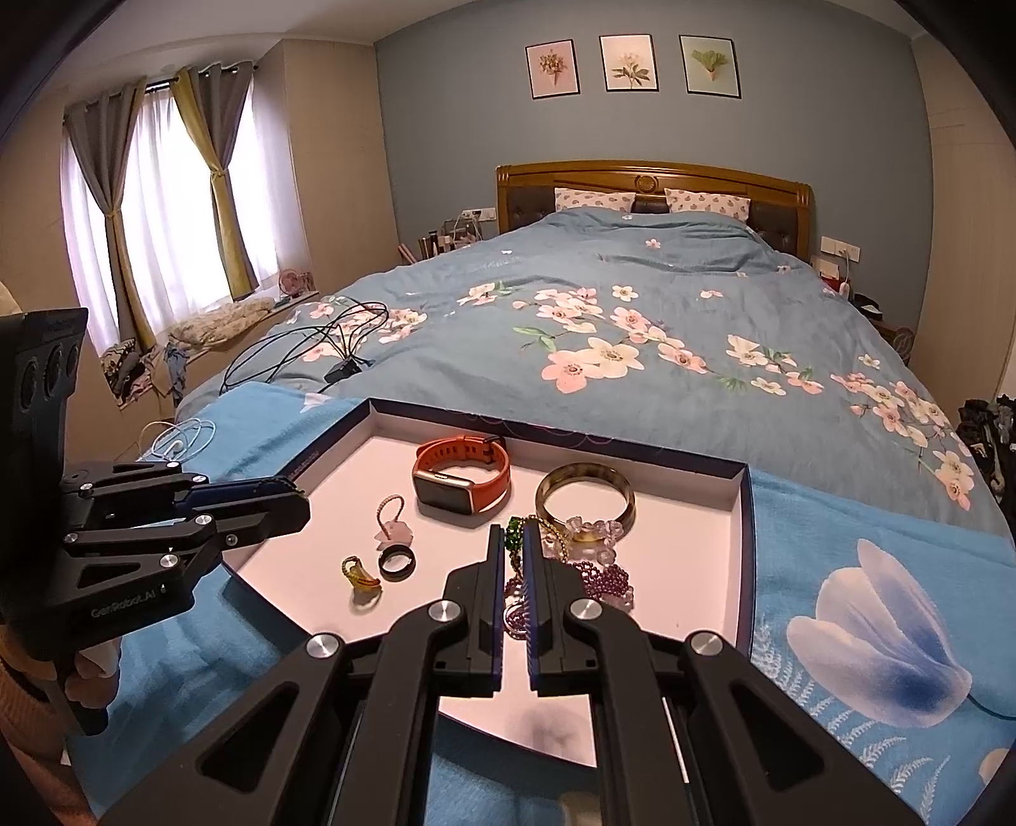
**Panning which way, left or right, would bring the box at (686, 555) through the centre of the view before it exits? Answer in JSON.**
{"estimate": "right"}

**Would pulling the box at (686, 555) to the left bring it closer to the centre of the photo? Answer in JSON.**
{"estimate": "yes"}

